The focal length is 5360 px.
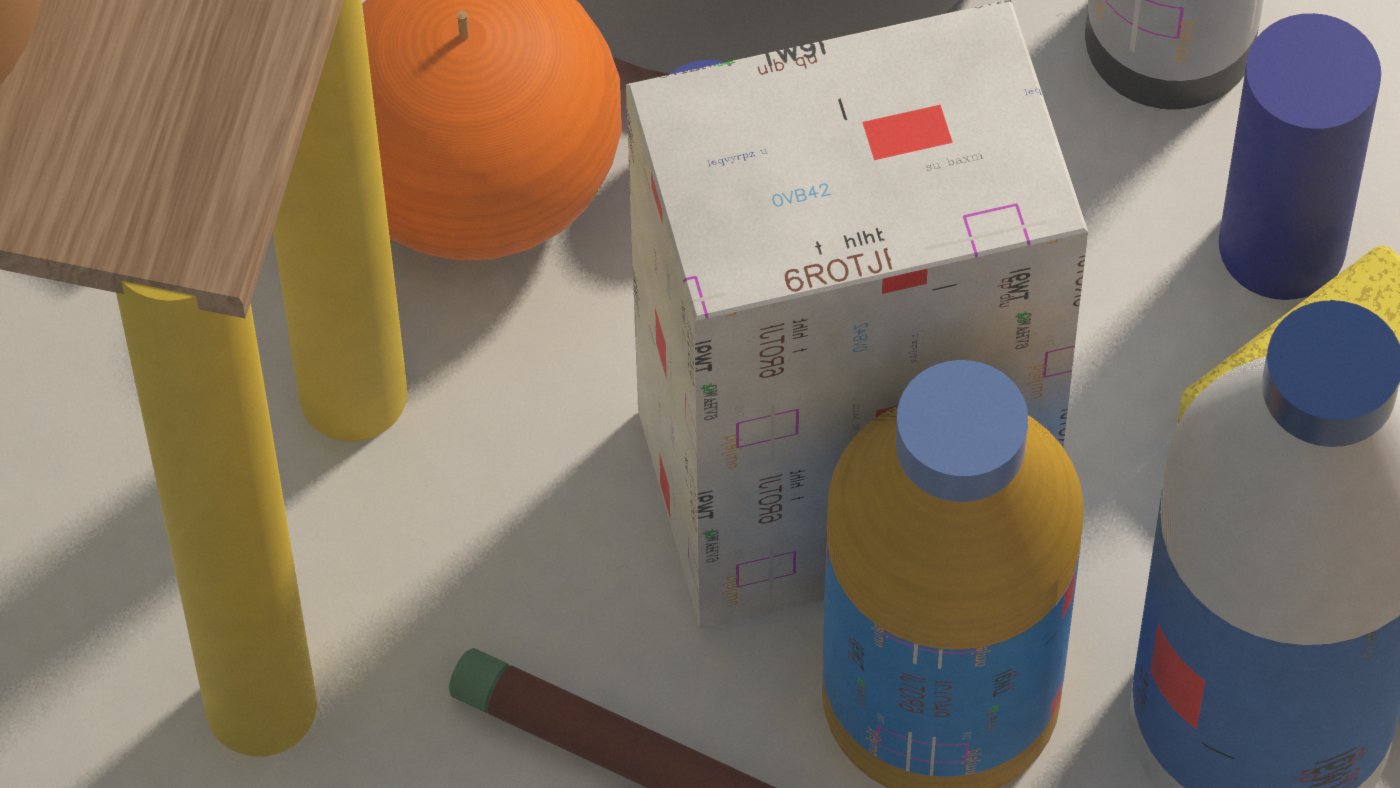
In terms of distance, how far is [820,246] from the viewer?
1228 millimetres

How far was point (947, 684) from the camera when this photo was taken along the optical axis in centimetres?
128.1

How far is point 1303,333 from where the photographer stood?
1.186 meters

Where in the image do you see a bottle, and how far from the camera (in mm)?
(1279, 569), 1214 mm

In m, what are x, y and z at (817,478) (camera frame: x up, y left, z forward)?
(-0.021, -0.029, 1.306)

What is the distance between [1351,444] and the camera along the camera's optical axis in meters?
1.188

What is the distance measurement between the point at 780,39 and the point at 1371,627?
0.281 meters

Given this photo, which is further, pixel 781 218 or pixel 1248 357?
pixel 1248 357

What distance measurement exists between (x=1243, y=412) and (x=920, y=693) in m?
0.124

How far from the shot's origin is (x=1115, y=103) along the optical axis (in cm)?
143.7

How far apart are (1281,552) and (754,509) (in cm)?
15.5

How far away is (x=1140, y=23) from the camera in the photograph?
1.403 meters

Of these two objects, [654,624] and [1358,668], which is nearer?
[1358,668]

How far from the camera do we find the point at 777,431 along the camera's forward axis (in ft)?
4.195

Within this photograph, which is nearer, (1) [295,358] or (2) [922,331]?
(2) [922,331]

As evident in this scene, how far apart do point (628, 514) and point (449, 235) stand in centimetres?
8.5

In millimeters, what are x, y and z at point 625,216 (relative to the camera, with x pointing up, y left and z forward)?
(47, 20, 1422)

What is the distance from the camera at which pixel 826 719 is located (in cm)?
135.3
